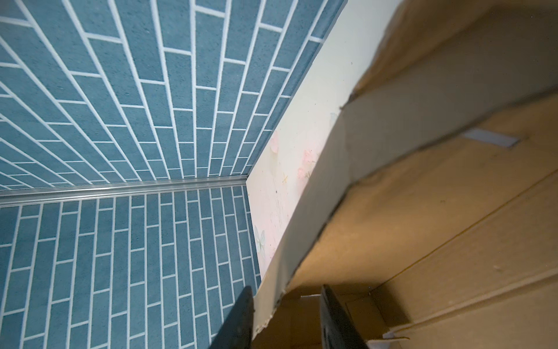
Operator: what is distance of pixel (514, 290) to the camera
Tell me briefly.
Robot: Roughly 0.127 meters from the viewpoint.
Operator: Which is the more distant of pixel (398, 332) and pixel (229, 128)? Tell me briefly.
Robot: Pixel (229, 128) sits farther back.
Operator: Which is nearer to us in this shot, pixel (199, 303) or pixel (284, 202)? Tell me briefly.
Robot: Pixel (284, 202).
